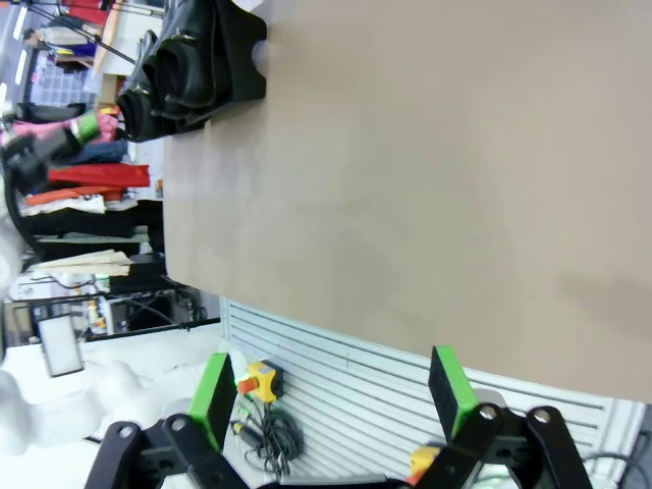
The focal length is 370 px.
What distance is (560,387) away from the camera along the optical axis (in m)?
0.295

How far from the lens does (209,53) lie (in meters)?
0.535

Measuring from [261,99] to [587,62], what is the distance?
520 millimetres

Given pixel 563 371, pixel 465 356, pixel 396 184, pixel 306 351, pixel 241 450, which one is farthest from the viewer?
pixel 241 450

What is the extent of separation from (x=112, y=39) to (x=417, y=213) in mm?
3203

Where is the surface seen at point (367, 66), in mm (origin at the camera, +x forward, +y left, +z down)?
(437, -54, -242)

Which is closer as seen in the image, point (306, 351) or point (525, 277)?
point (525, 277)

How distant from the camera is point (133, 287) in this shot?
2.844 metres

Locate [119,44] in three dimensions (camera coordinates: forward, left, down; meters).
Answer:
(2.430, 1.749, -1.771)

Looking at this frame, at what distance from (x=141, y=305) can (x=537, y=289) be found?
11.408 feet

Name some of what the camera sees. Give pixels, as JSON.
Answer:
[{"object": "slatted white panel", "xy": [424, 393]}]

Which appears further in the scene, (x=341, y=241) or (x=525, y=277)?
(x=341, y=241)

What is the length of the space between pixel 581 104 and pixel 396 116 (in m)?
0.217

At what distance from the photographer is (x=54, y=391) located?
2.769 ft

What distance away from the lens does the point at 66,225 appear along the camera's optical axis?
158.4 cm

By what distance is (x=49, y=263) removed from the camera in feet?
5.141

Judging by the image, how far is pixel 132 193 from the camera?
1937 millimetres

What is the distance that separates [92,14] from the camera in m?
2.853
